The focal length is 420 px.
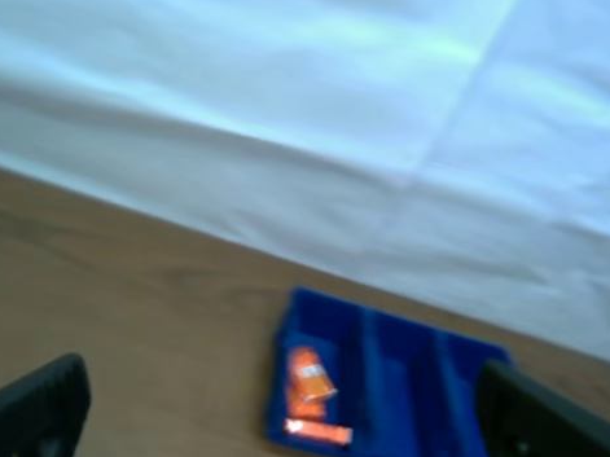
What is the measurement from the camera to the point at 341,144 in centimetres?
52.1

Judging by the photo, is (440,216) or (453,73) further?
(440,216)

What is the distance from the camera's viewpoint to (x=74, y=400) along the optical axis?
91 mm

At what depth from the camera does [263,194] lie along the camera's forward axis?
574mm

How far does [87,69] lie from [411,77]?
378 millimetres

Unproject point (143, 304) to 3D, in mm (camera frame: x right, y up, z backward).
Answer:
(-199, -94, -501)

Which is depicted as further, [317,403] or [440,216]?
[440,216]

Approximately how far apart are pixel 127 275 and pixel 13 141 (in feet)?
0.84

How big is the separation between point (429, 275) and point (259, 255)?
0.26 meters

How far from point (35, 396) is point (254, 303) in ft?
1.62

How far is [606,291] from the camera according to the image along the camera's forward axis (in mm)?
654

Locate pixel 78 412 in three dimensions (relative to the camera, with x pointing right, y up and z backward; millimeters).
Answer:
(-53, -43, -93)

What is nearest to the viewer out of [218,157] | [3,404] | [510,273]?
[3,404]

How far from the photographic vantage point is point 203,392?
451 mm

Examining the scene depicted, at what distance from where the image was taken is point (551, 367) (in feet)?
2.27

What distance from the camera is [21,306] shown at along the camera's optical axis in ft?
1.45

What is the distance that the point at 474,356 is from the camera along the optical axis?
1.868ft

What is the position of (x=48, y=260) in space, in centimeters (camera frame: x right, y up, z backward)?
(-31.7, -4.0, -49.3)

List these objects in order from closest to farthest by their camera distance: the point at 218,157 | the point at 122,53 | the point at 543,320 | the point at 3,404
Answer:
the point at 3,404, the point at 122,53, the point at 218,157, the point at 543,320

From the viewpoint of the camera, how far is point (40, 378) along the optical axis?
80 mm

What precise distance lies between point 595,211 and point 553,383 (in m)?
0.28

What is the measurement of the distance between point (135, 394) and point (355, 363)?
24.2 cm

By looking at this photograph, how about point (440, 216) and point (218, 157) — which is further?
point (440, 216)
